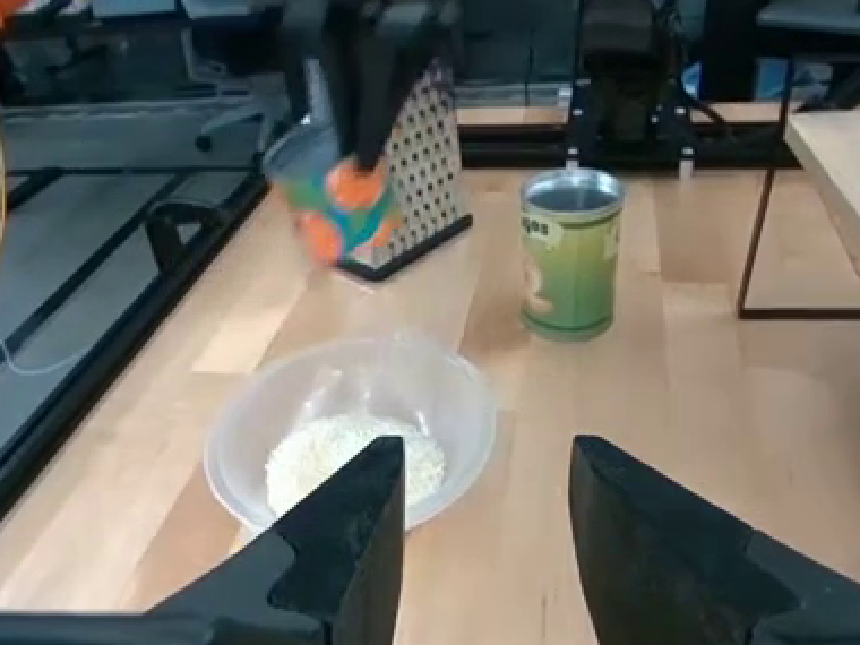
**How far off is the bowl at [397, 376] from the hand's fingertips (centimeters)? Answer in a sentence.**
The Euclidean distance from the gripper fingertips to the bowl at [397, 376] is 34.7 cm.

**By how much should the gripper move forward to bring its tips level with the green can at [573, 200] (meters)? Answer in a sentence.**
To be level with the green can at [573, 200], the gripper must still advance 0.399 m.

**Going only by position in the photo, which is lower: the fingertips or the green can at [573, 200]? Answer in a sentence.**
In the photo, the fingertips appear lower than the green can at [573, 200].

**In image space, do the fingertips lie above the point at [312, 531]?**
Yes.

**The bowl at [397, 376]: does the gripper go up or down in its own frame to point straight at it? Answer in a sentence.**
For pointing at the bowl at [397, 376], the required vertical shift in gripper coordinates is down.

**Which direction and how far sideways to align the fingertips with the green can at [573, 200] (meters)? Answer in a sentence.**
Measured left/right from the fingertips, the green can at [573, 200] sits 0.094 m right.

